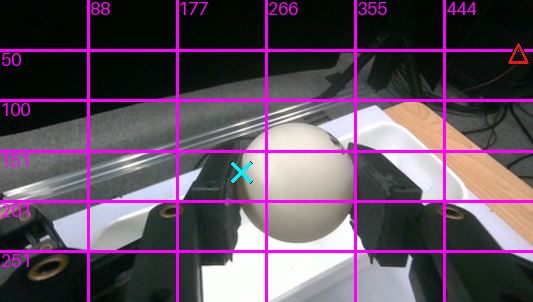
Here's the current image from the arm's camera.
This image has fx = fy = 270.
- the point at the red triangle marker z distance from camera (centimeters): 103.8
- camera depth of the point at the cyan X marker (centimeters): 9.2
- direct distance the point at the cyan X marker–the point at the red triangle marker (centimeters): 140.8
